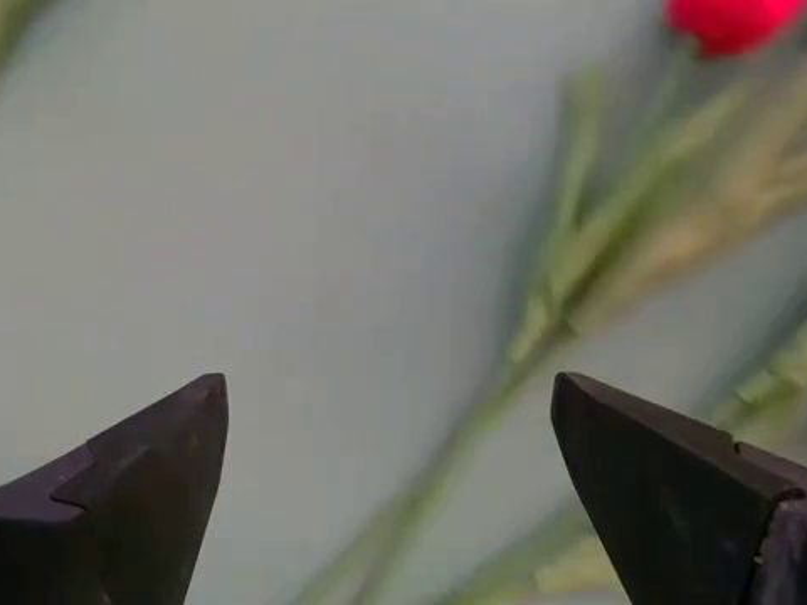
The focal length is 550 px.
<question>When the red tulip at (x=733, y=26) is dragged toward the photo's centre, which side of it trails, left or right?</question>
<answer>Right</answer>
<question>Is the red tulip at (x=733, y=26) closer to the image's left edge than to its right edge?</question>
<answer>No</answer>
